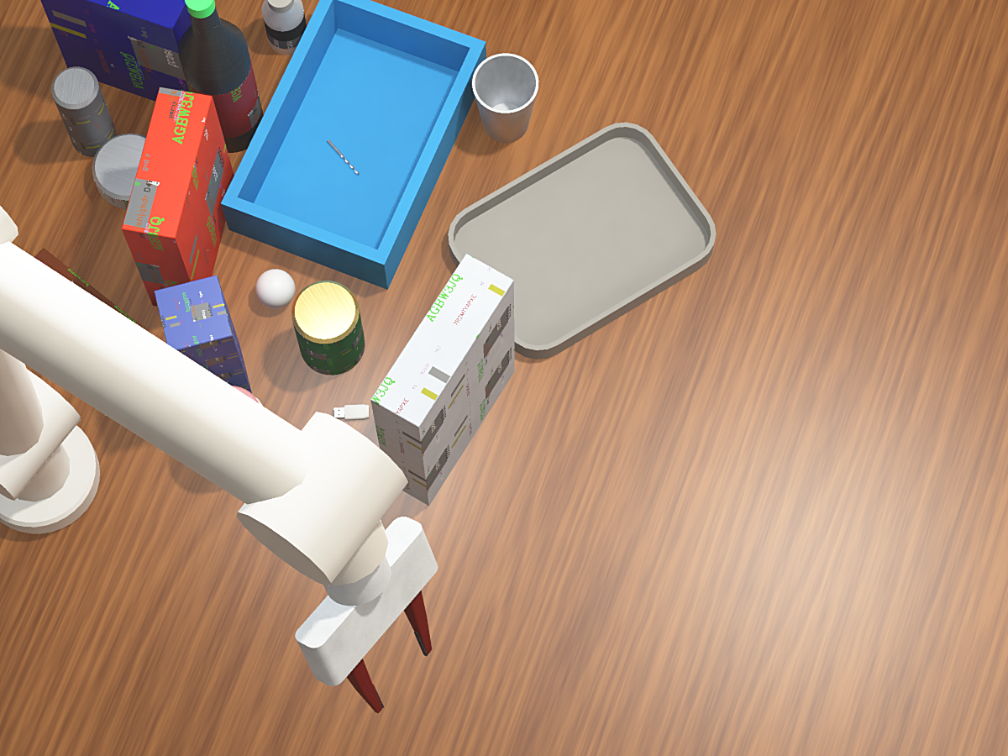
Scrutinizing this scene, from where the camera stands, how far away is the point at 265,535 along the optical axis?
1.957m

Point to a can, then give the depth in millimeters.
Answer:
(328, 328), 2525 millimeters

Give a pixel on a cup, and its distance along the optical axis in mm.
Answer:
(505, 95), 2717 mm

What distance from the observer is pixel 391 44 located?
9.025 feet

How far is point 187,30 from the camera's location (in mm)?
2527

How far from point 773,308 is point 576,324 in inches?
8.87

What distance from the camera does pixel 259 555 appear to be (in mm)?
2553

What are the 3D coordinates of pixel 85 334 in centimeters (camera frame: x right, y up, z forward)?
(-33.6, 3.5, 186.1)

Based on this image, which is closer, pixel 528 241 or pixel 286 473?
pixel 286 473

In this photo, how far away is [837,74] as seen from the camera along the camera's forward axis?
2.746 metres

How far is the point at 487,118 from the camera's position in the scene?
265.9cm

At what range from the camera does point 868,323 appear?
103.92 inches

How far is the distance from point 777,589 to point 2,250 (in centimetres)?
103.6

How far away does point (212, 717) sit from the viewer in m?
2.492

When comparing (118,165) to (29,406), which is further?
(118,165)

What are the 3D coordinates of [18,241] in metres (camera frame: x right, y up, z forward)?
(-0.560, 0.158, 2.681)

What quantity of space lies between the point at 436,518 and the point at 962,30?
0.865 meters

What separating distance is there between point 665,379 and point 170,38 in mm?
669

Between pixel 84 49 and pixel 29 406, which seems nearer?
pixel 29 406
